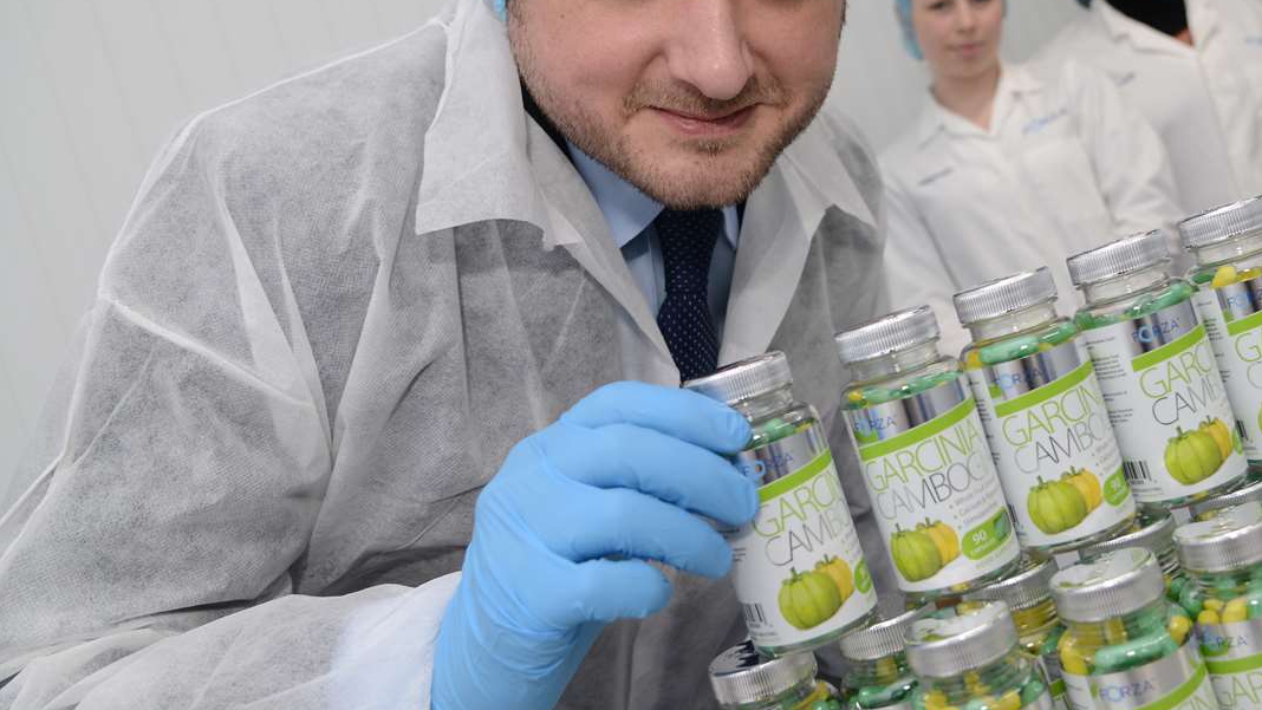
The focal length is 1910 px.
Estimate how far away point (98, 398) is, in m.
0.95
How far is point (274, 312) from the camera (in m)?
0.99
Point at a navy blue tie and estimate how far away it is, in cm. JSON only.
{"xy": [688, 288], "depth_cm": 112.1}
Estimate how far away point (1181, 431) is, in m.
0.85
